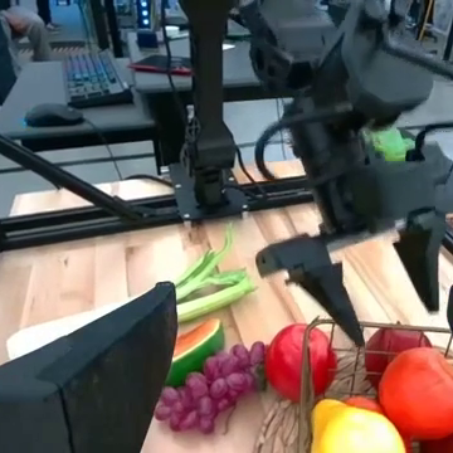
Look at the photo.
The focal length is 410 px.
The lateral and vertical move bringing the gripper in line with the slice is one hundred six millimetres left and two hundred thirty-six millimetres down.
The remaining forward travel before the fingers are even with the slice is three hundred millimetres.
To line the gripper up with the red apple seen at (389, 341) in its own frame, it must move two hundred eleven millimetres down.
To line the gripper up with the basket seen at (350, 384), it should move sixty-nine millimetres right and two hundred eighty millimetres down.
Centering the tool tip on the red apple seen at (389, 341) calls for a sideways translation of one hundred five millimetres right.
Looking down the gripper's axis, the fingertips are behind the red apple seen at (389, 341) by two hundred seventy-two millimetres.
